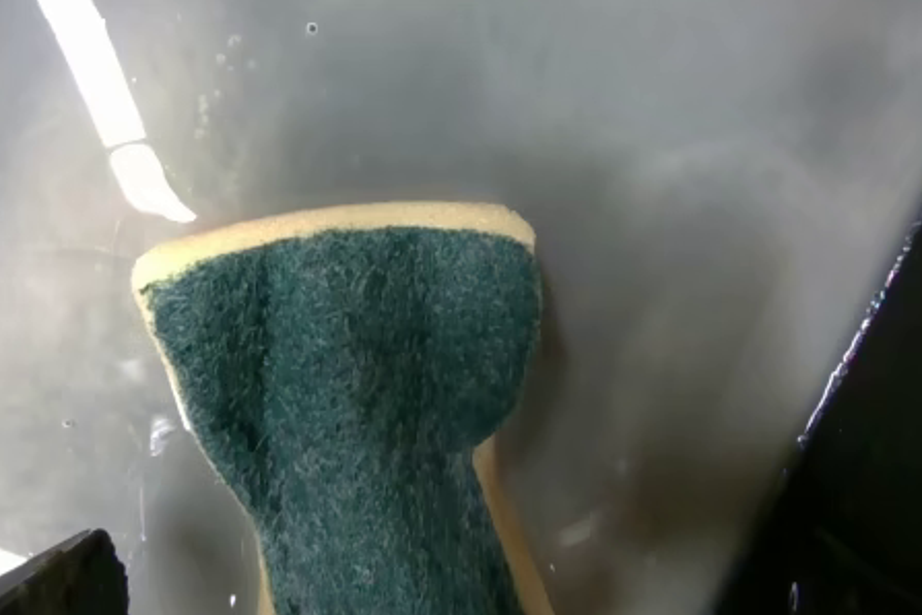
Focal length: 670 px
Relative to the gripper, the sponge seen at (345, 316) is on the left.
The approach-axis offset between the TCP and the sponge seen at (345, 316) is 10 mm.
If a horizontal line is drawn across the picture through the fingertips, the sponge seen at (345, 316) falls above it.
